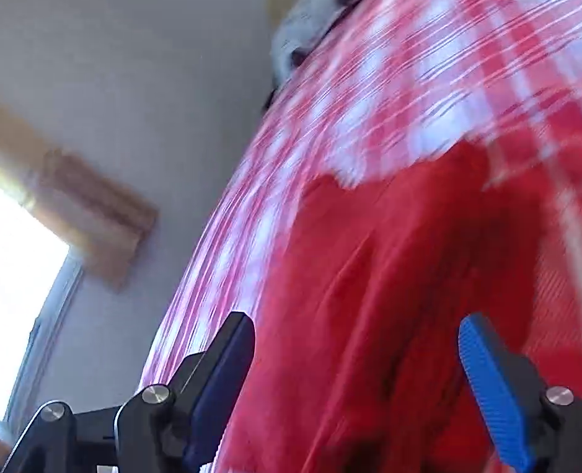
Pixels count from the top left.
Operator: Give the depth of pixel <274, 18> relative to the camera. Use m. Number only.
Robot: 1.69
Operator: Give the depth of pixel <46, 310> relative to the camera. Use m. Number only.
Robot: 1.45
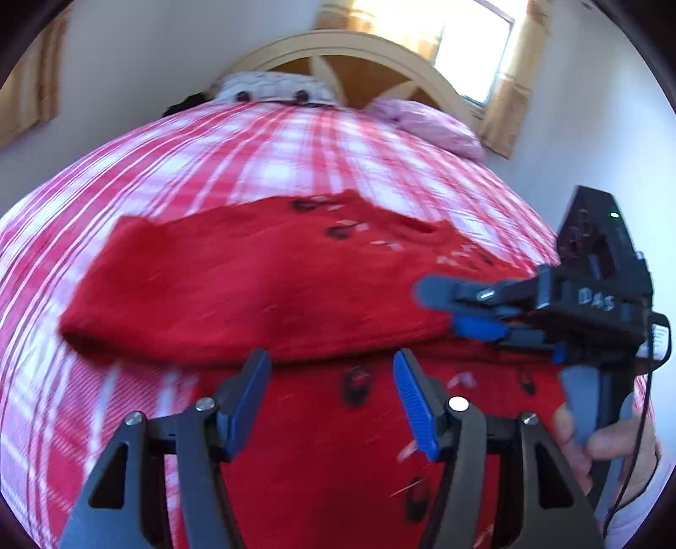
Operator: Give the depth of pixel <112, 214> relative to the camera. Use m. Number only.
Robot: 0.21
Operator: Give the depth of pixel <308, 158> relative to the camera. Use m. Number only.
Robot: 0.40
